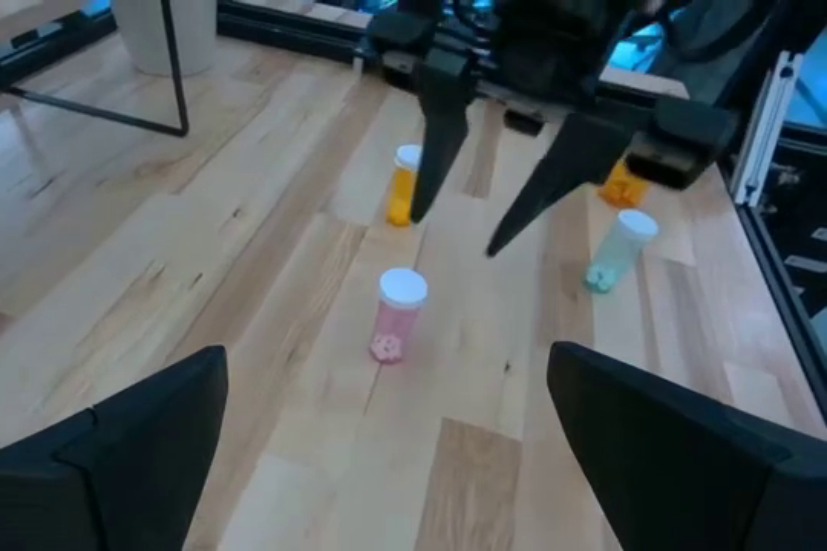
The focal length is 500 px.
1. Relative distance to fingertips: is the pink bottle @ column 403, row 288 or the small orange bottle @ column 624, row 189 closer?
The pink bottle.
